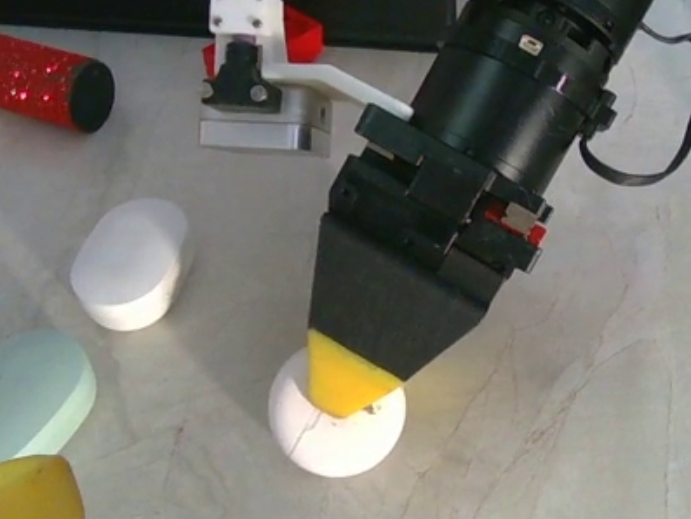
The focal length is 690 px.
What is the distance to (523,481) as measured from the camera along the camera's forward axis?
25.5 centimetres

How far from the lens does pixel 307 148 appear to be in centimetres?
23.9

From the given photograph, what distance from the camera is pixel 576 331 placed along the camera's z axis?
0.964 feet

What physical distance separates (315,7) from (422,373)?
24.0cm

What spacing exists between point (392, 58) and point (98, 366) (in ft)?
0.81

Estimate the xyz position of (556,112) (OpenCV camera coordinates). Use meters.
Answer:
(0.067, -0.047, 0.210)

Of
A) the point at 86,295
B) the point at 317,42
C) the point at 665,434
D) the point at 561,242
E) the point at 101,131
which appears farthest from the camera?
the point at 317,42

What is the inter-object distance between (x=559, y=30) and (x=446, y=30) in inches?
8.73

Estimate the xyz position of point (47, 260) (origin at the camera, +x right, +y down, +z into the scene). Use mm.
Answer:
(-135, 0, 328)

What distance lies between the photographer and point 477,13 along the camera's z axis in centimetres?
21.5

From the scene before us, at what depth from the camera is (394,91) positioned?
40.0 centimetres

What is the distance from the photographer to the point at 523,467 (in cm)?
25.8

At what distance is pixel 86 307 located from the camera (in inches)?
11.40

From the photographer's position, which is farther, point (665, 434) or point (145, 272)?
point (145, 272)

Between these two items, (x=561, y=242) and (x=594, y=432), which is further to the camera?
(x=561, y=242)

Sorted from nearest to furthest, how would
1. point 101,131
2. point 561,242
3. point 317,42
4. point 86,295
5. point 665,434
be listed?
point 665,434, point 86,295, point 561,242, point 101,131, point 317,42

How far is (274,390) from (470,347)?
8.7 cm

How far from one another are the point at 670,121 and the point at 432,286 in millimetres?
253

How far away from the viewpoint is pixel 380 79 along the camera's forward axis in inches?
16.04

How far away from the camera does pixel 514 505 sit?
0.819 feet

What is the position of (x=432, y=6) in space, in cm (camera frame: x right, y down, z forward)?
(5.2, -15.2, 40.2)

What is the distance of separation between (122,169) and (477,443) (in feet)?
0.74
